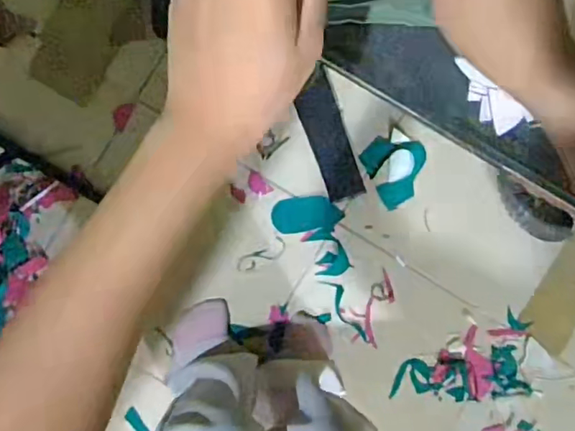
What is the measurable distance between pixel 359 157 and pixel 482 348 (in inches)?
17.80

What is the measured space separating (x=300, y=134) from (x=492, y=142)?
624 millimetres

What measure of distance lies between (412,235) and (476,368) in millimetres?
302

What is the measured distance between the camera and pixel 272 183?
3.175ft

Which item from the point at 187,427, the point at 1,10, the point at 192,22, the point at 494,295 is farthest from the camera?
the point at 494,295

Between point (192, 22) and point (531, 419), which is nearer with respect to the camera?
point (192, 22)

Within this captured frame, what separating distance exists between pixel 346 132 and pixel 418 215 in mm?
206

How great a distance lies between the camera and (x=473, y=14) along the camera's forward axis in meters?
0.275

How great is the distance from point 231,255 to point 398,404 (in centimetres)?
43.0

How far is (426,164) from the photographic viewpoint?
97.9 centimetres

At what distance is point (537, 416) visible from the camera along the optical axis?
107.0 cm

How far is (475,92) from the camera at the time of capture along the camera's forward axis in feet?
1.112

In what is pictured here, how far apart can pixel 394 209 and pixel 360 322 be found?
218mm

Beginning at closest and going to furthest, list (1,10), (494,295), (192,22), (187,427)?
(192,22) < (187,427) < (1,10) < (494,295)

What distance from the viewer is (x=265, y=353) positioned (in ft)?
3.209

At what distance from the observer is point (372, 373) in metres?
1.015

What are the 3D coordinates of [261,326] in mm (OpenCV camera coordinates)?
(-47, 200, 981)

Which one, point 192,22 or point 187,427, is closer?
point 192,22

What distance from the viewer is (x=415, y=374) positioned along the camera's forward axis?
102.7 centimetres

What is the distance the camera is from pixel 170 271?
25.7 cm

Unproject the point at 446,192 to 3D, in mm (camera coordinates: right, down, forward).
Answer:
(292, -42, 989)

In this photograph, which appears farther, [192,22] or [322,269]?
[322,269]

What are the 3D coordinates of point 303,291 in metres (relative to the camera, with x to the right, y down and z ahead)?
(0.030, 0.138, 0.989)
